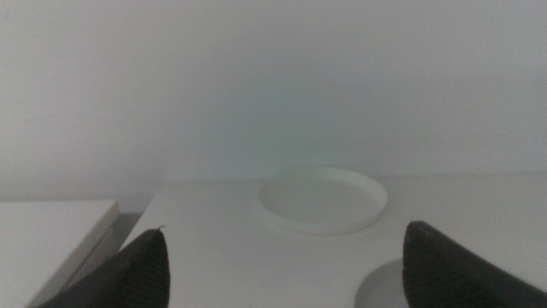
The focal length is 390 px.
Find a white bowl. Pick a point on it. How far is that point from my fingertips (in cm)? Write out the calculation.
Where the fingertips would meet: at (286, 255), depth ~ 11.9 cm
White bowl: at (323, 198), depth ~ 59.9 cm
Forward = object depth - fingertip depth = 59.9 - 11.9 = 48.0 cm
Right of the fingertips ~ 7.4 cm
Down from the fingertips ~ 3.8 cm
Distance = sqrt(forward**2 + right**2 + down**2) = sqrt(48.0**2 + 7.4**2 + 3.8**2) = 48.7 cm
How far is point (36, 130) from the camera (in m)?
0.636
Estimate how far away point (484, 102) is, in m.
0.623
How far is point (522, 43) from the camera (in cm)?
59.3
